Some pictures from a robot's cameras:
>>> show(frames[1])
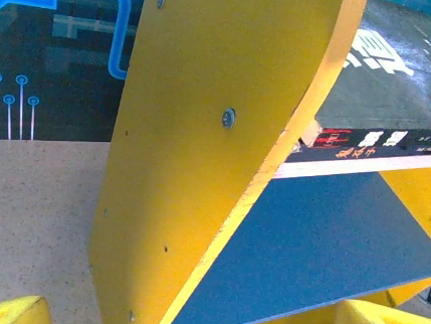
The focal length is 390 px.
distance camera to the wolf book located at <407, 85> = 24.7 centimetres
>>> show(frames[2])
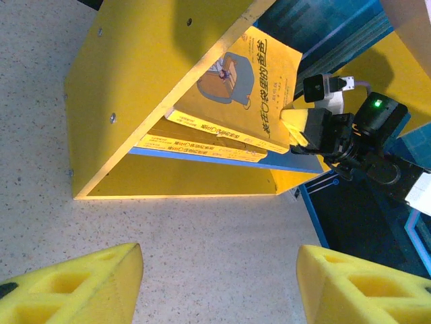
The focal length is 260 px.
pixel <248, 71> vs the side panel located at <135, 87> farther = pixel <248, 71>
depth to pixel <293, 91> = 37.9 centimetres
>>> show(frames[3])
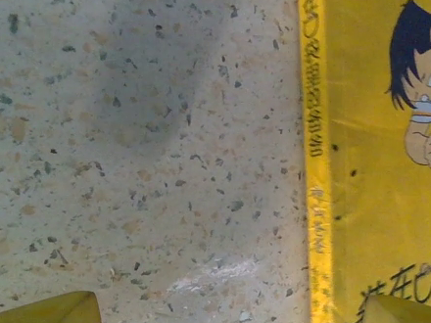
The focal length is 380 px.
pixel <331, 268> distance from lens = 12.8 centimetres
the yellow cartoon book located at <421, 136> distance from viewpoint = 13.7 centimetres
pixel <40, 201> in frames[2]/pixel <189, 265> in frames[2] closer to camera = pixel <40, 201> in frames[2]
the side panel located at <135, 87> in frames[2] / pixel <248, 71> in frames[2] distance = 14.6 centimetres
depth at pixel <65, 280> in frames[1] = 52.0 centimetres
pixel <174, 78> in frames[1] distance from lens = 27.3 centimetres
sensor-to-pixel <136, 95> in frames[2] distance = 24.4 centimetres
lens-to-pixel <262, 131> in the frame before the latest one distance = 32.9 centimetres
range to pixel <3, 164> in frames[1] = 61.2 centimetres
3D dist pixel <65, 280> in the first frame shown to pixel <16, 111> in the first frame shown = 29.1 centimetres
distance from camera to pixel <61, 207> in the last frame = 9.8 centimetres
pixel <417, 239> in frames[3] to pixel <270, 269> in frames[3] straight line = 6.0 centimetres
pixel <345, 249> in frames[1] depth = 55.4 centimetres
